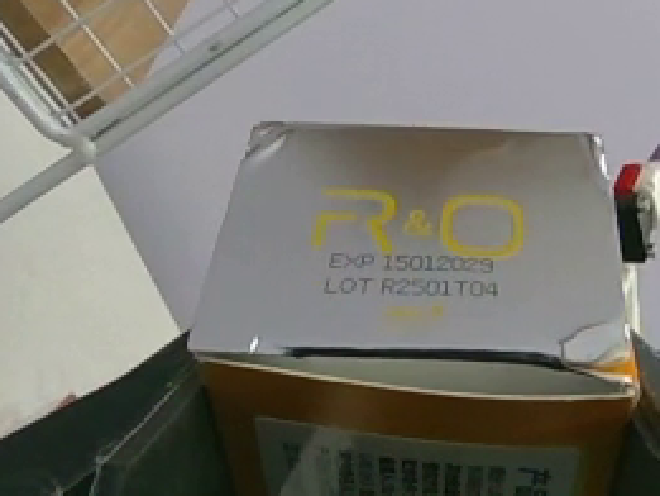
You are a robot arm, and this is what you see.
Q1. For this image, is the camera closer to the spot at pixel (150,449) or not, when compared with the spot at pixel (337,464)?
A1. Yes.

Q2. Which of the spot at pixel (375,307) and the spot at pixel (120,201) is the camera farther from?
A2. The spot at pixel (120,201).

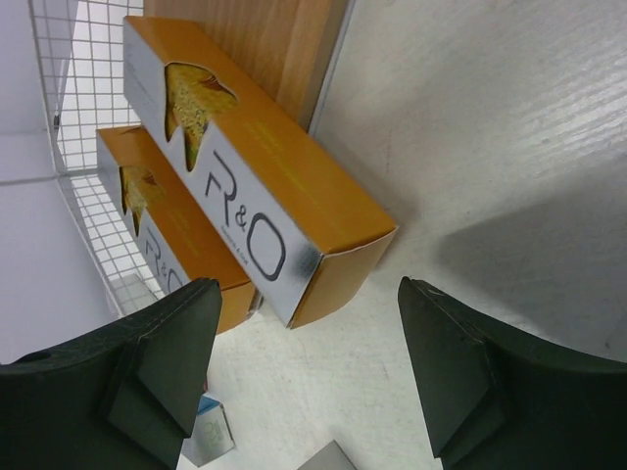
Q3. For this image, is the camera closer to the spot at pixel (344,84) or not, when compared with the spot at pixel (584,311)?
A3. No.

Q4. Which of the spot at pixel (322,211) and the spot at pixel (557,399) is the camera farther from?
A4. The spot at pixel (322,211).

